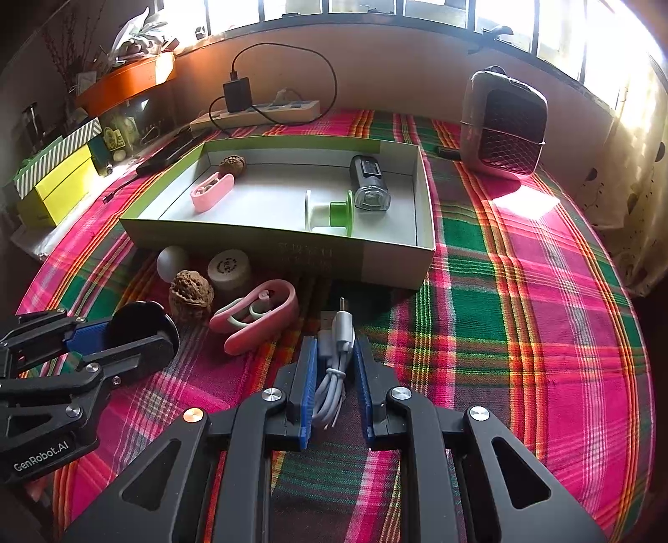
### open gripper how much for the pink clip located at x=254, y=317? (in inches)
About 1.0 in.

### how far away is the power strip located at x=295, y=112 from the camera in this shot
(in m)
About 0.356 m.

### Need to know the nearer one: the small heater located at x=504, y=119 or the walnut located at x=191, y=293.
The walnut.

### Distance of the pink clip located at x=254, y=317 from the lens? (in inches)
About 5.0 in.

